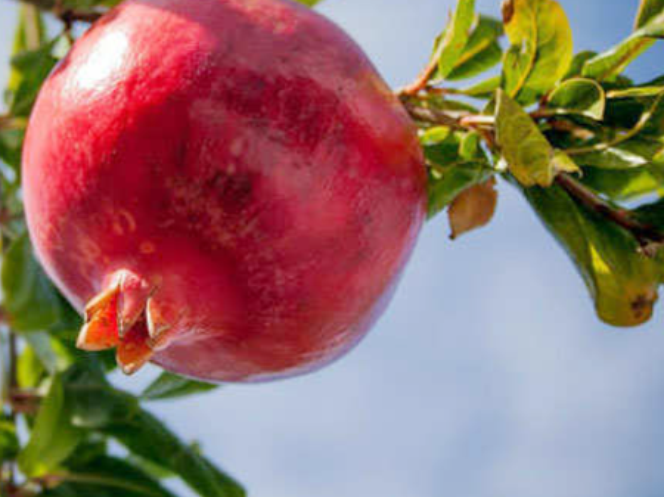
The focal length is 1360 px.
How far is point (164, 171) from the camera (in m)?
0.282
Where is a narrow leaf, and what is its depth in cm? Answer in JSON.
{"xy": [461, 11], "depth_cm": 32.6}
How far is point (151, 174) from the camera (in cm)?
28.2
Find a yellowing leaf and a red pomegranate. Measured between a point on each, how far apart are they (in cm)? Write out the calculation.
Yellowing leaf: pixel (536, 37), depth ~ 31.8 cm
Red pomegranate: pixel (222, 185), depth ~ 28.1 cm
Difference in the image plane ~ 8.1 cm
Depth difference = 31.8 - 28.1 = 3.7 cm
Straight-line distance = sqrt(difference in the image plane**2 + depth difference**2) = sqrt(8.1**2 + 3.7**2) = 8.9 cm
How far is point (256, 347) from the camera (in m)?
0.301
